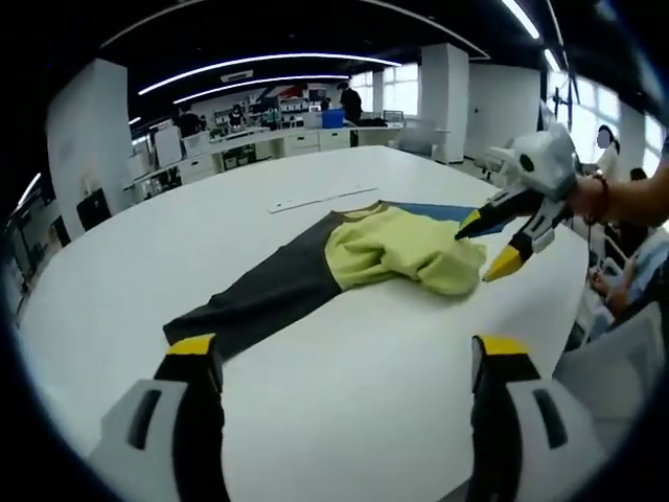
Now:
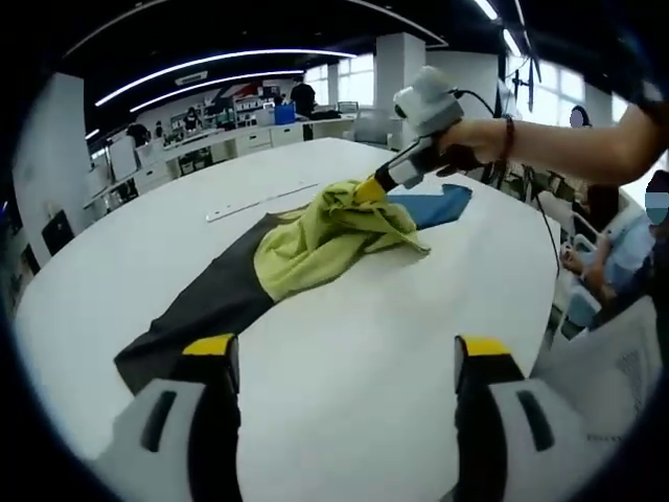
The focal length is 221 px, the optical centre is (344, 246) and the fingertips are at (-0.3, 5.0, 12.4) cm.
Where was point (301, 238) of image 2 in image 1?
[369, 237]
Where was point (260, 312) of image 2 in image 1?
[327, 298]
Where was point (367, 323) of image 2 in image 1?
[425, 317]
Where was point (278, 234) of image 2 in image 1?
[346, 231]
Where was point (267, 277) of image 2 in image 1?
[336, 268]
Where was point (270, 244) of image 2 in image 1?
[339, 239]
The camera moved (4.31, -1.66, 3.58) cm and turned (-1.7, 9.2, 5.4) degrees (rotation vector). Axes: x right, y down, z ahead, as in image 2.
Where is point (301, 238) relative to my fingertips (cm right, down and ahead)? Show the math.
Match in image 1: (369, 237)
Lens distortion: small
Corrected for the turn = (369, 237) rotated by (1.7, -9.2, -5.4) degrees = (332, 230)
Disparity in x = 332 - 301 = 31 px
Pixels from centre = 332 - 344 = -12 px
Depth = (focal length · move right - pixels from centre · move ahead) / disparity = (221 · 4.31 - (-12) · 3.58) / 31 = (952.51 - (-42.96)) / 31 = 995.47 / 31 = 32.1 cm
Right of the camera = (x - centre x) · depth / focal length = (301 - 344) · 32.1 / 221 = -6.2 cm
Down from the camera = (y - centre y) · depth / focal length = (238 - 246) · 32.1 / 221 = -1.2 cm
From the fingertips = (right, down, depth) - fingertips = (-6.2, -1.2, 32.1) - (-0.3, 5.0, 12.4) = (-5.9, -6.2, 19.7) cm
Between the fingers? no
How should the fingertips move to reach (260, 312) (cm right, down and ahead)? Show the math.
Match in image 1: (327, 298)
Lens distortion: too large to triangulate
Depth ≈ 23.9 cm
Right of the camera ≈ -9.9 cm
Down from the camera ≈ 7.7 cm
From the fingertips = (right, down, depth) - fingertips = (-9.9, 7.7, 23.9) - (-0.3, 5.0, 12.4) = (-9.6, 2.7, 11.5) cm
Between the fingers? no
